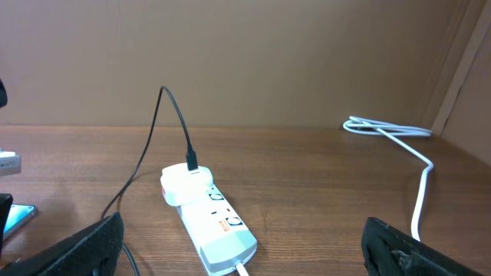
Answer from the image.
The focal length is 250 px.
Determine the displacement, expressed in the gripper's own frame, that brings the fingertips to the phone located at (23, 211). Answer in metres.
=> The TCP reaches the phone located at (23, 211) after a tool-frame translation of 0.300 metres to the left, 0.161 metres down and 0.189 metres forward.
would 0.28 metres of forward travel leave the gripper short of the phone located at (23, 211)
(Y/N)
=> N
